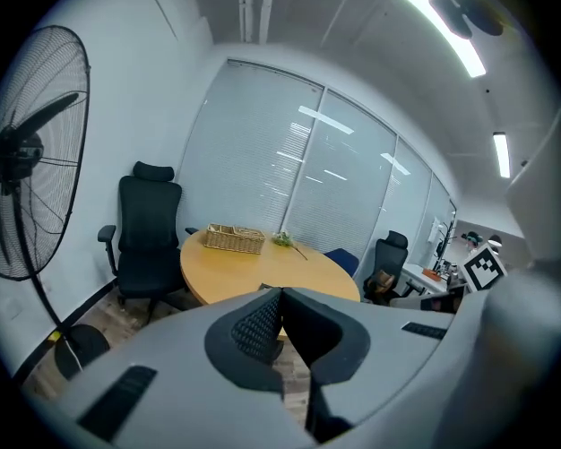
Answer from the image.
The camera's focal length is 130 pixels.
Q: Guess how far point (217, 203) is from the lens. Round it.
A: 1.1 meters
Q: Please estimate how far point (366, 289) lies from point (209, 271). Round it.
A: 1.5 meters
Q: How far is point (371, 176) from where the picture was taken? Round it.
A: 1.2 meters
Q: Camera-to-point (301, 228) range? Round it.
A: 1.3 meters
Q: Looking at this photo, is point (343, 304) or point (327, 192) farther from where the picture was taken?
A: Point (327, 192)
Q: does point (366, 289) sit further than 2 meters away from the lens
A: No
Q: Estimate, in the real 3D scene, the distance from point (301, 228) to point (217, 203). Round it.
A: 0.8 meters
